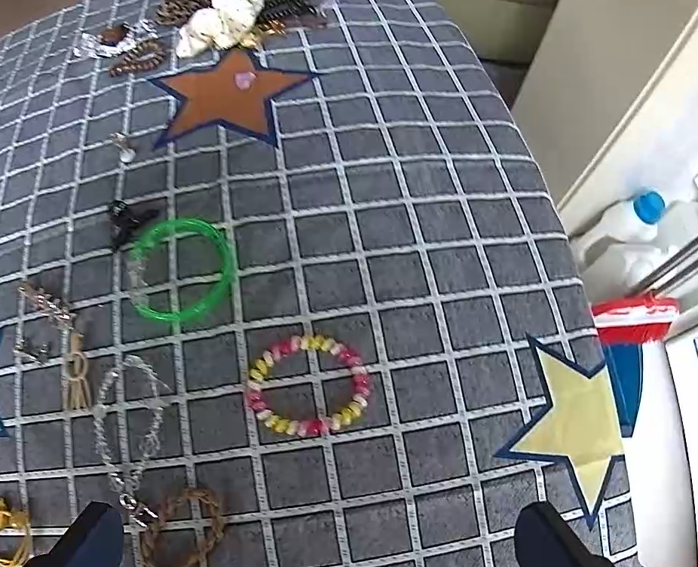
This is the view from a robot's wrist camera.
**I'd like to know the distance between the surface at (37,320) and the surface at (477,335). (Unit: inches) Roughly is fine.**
12 in.

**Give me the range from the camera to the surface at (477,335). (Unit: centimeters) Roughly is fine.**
30 cm.

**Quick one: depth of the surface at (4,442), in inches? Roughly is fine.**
10 in.

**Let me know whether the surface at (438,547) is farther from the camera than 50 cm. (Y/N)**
N.

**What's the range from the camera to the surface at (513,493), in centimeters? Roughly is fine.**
26 cm.

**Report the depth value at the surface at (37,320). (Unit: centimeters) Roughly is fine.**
29 cm.

